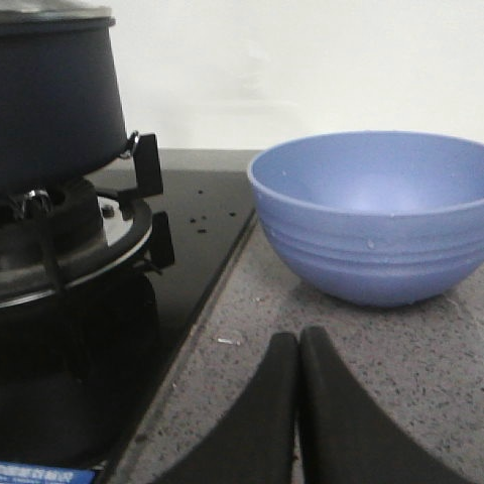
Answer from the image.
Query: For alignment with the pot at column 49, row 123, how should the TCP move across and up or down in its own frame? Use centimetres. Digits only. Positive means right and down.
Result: (-13.3, -3.1)
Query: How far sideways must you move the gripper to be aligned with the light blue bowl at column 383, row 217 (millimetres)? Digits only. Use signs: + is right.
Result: +36
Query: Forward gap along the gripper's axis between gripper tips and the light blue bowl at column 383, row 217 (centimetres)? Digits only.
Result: 10.1
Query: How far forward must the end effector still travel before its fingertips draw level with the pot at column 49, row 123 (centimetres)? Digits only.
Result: 17.4
